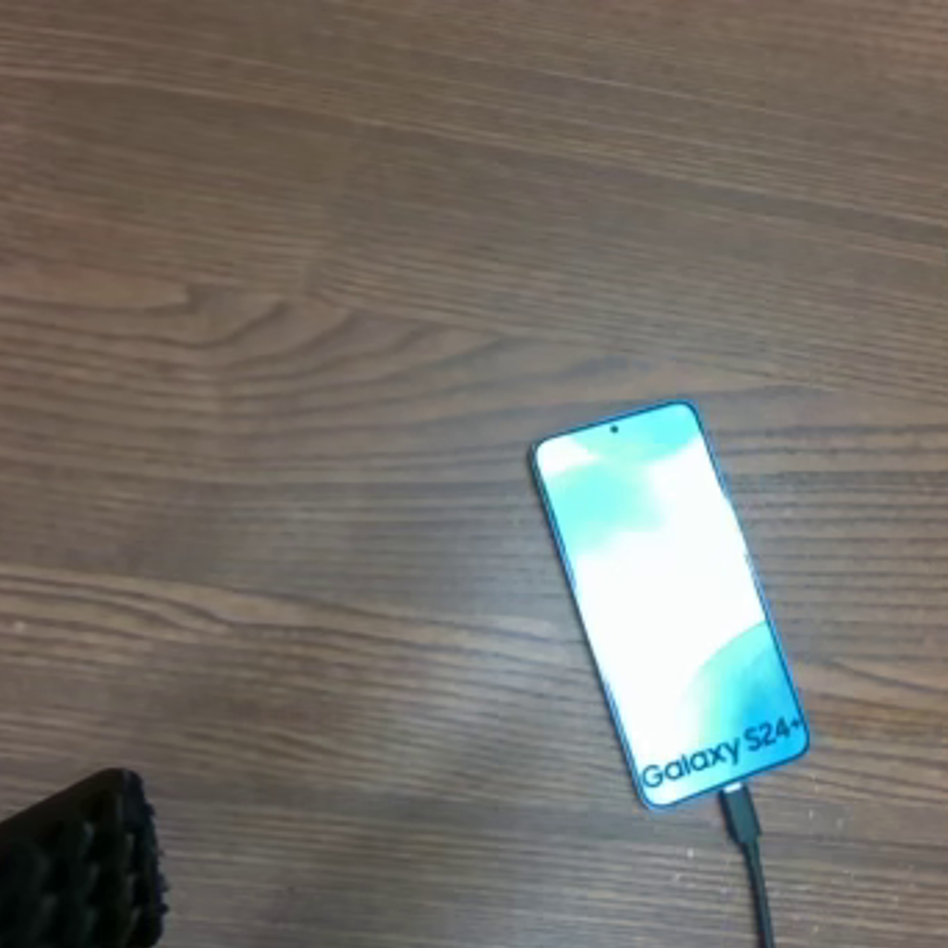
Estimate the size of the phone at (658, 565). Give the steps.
True size ≈ 15.6 cm
Endpoints: (611, 420), (730, 783)
Size in pixels = √((730 - 611)² + (783 - 420)²) = 382 px
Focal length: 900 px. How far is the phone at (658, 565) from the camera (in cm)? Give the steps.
Distance = focal length × true size / size in pixels = 900 × 15.6 / 382 = 36.8 cm
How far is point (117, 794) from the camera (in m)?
0.09
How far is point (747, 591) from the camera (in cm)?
37.7
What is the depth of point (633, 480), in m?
0.38
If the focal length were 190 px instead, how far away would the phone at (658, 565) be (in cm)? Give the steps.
Distance = focal length × true size / size in pixels = 190 × 15.6 / 382 = 7.8 cm
